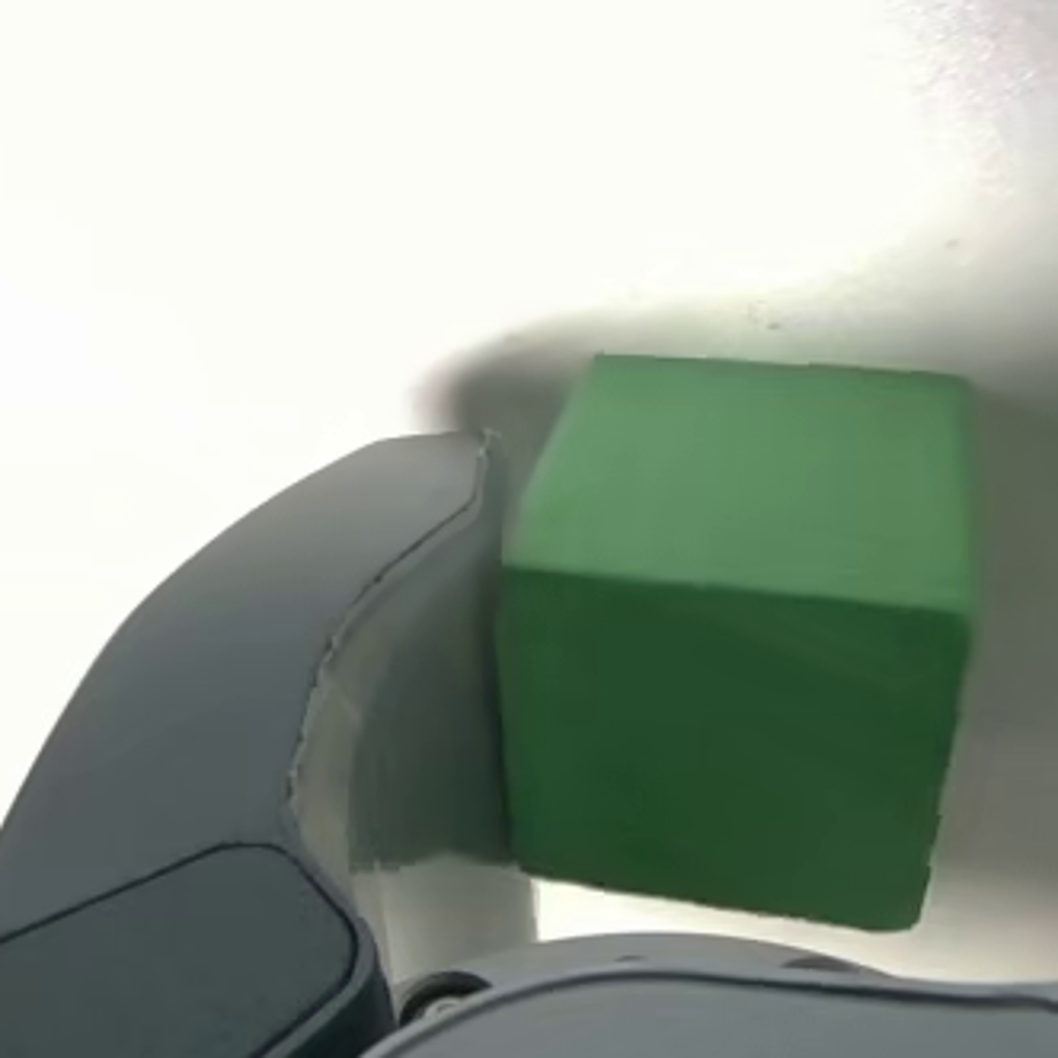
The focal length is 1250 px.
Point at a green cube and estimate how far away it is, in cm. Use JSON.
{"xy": [739, 573], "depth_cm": 10.2}
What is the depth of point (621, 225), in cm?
12.8
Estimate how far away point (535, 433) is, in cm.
14.5
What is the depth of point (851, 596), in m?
0.100
